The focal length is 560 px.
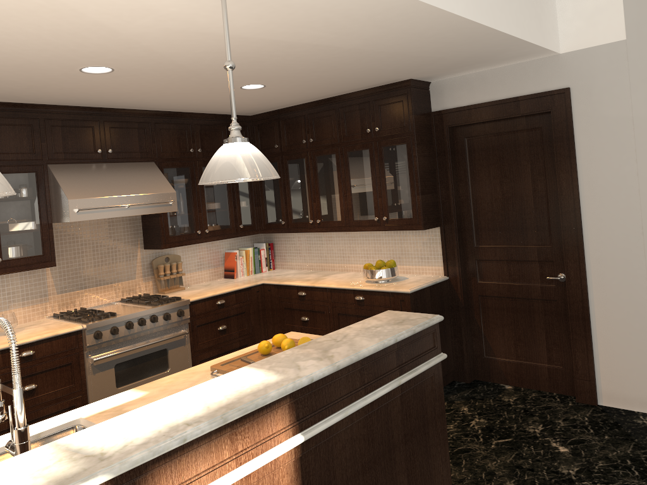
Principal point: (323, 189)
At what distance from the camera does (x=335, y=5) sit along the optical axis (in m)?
2.58

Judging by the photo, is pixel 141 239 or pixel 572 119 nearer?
pixel 572 119

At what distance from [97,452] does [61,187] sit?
10.1ft

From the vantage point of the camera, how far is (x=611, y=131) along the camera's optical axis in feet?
12.9

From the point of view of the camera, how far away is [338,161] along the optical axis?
203 inches

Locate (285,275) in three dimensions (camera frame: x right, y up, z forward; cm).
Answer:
(-38, -87, 571)

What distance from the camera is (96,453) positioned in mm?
1505

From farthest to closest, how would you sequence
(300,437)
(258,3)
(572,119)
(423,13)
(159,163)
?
(159,163)
(572,119)
(423,13)
(258,3)
(300,437)

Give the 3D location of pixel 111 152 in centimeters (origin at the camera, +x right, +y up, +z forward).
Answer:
(-178, 31, 467)

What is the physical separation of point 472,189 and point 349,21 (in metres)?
2.35

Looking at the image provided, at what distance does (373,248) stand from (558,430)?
220cm

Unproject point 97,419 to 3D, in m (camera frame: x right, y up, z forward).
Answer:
(-0.91, -0.92, 2.24)

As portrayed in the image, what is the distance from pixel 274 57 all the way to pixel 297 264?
3005 mm

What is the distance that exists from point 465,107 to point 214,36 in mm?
2436

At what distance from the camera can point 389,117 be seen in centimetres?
477

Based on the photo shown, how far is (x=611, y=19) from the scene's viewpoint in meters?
3.88

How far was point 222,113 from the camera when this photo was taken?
220 inches

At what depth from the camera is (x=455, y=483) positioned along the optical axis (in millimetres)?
3200

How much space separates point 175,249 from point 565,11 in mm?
3973

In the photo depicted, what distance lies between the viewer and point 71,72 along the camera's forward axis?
338 cm

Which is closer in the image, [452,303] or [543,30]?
[543,30]

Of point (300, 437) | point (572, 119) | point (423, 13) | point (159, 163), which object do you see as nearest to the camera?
point (300, 437)

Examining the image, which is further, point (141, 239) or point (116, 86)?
point (141, 239)
